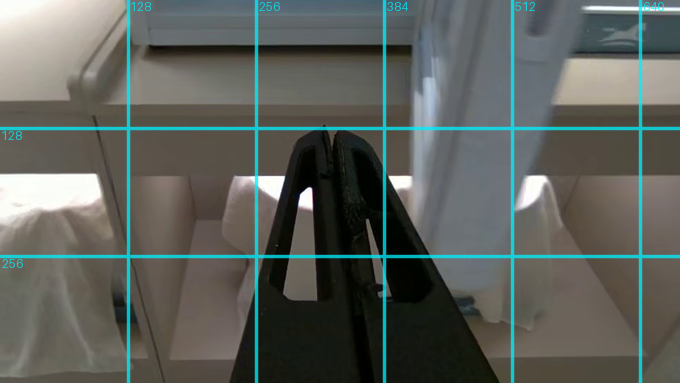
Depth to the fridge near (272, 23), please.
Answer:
Roughly 59.9 cm
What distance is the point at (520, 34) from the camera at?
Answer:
Roughly 22.7 cm
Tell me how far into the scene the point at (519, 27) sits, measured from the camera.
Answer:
Roughly 22.5 cm
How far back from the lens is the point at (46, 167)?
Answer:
Roughly 56.6 cm
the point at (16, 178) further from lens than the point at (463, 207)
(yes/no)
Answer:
Yes
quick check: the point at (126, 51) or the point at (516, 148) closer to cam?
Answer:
The point at (516, 148)
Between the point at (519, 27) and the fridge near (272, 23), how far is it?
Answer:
Roughly 42.6 cm
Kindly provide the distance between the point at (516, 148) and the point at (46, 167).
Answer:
Roughly 52.5 cm
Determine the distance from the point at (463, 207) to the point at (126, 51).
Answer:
Roughly 48.7 cm
